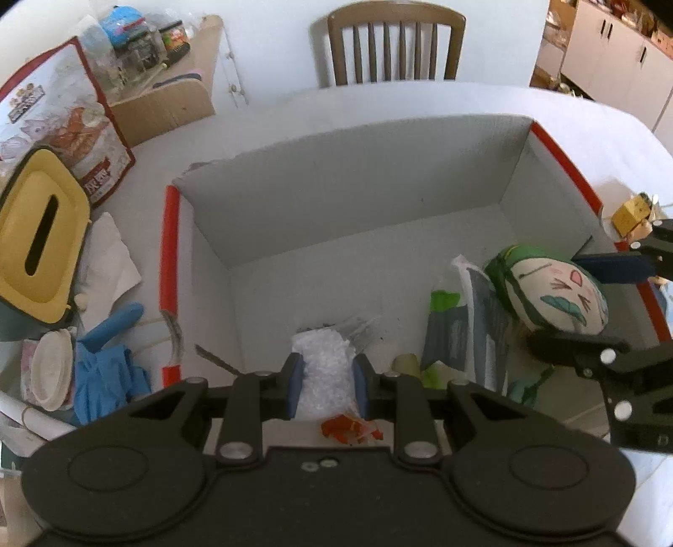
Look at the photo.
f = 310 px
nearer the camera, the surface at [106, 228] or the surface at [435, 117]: the surface at [435, 117]
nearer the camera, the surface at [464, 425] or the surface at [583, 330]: the surface at [464, 425]
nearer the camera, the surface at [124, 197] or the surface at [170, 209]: the surface at [170, 209]
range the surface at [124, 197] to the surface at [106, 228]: 0.06 metres
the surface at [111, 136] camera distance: 0.30 metres
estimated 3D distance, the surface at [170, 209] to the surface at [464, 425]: 0.18 metres
